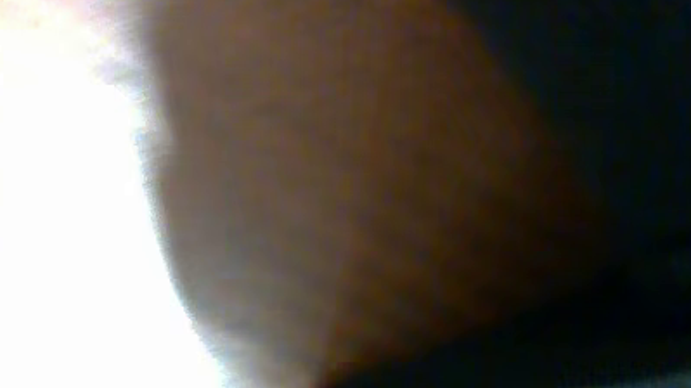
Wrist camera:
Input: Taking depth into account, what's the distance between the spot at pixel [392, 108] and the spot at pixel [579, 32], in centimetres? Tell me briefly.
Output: distance from the spot at pixel [392, 108] to the spot at pixel [579, 32] is roughly 2.7 cm
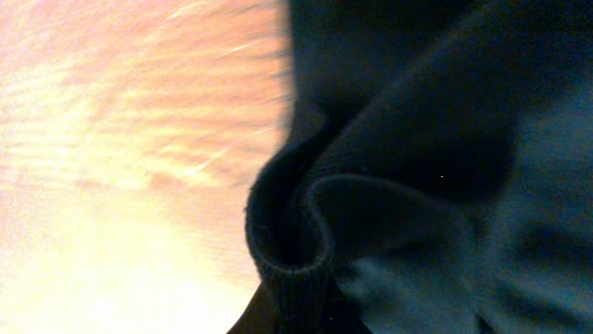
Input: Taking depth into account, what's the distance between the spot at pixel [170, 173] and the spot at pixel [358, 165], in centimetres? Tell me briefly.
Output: distance from the spot at pixel [170, 173] to the spot at pixel [358, 165] is roughly 11.3 cm
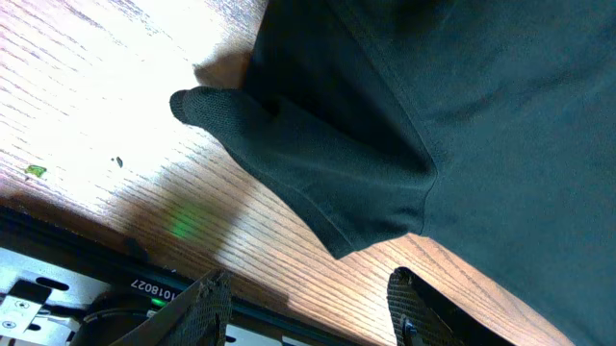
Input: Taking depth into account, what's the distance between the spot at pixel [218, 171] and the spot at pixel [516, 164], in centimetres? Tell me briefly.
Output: distance from the spot at pixel [218, 171] to the spot at pixel [516, 164] is roughly 20.5 cm
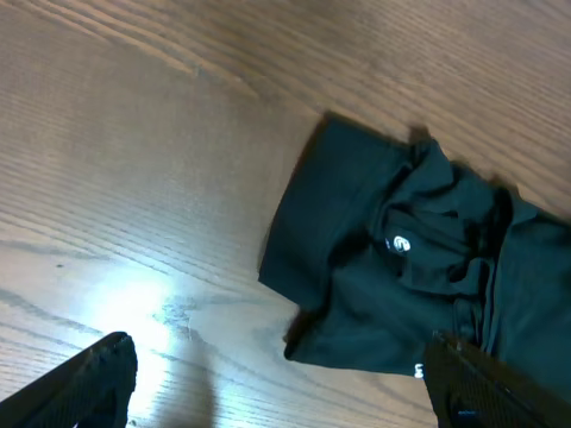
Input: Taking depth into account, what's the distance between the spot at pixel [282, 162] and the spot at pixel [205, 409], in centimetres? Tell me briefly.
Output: distance from the spot at pixel [282, 162] to the spot at pixel [205, 409] is roughly 25.3 cm
